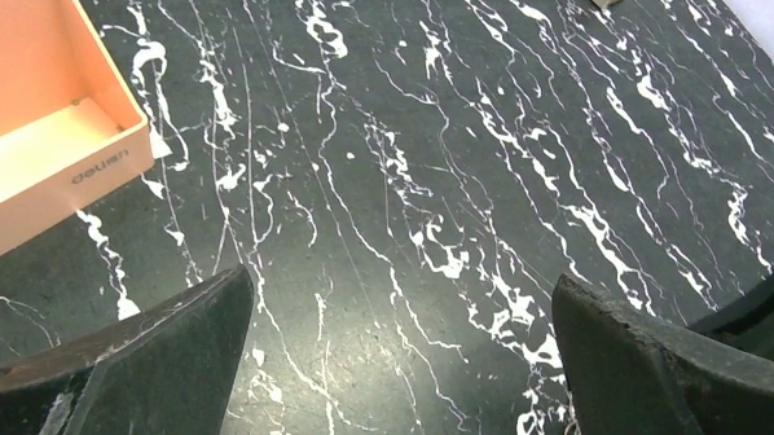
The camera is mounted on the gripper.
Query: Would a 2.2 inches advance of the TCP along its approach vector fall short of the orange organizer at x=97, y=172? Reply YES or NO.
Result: YES
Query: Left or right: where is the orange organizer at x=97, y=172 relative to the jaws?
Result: left
